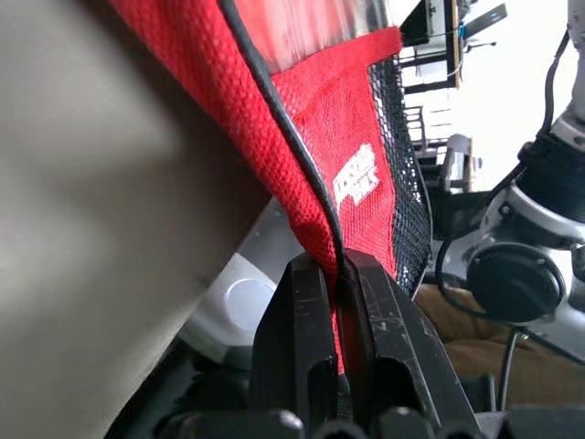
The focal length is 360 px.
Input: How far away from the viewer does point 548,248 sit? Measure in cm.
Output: Depth: 23.4 cm.
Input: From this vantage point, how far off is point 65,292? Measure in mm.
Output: Estimated at 73 mm.
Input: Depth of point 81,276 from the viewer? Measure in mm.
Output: About 75 mm from the camera.
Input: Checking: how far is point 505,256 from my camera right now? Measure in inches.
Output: The depth is 9.6 in.
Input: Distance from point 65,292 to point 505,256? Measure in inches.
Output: That's roughly 10.2 in.
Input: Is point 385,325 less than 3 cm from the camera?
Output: No
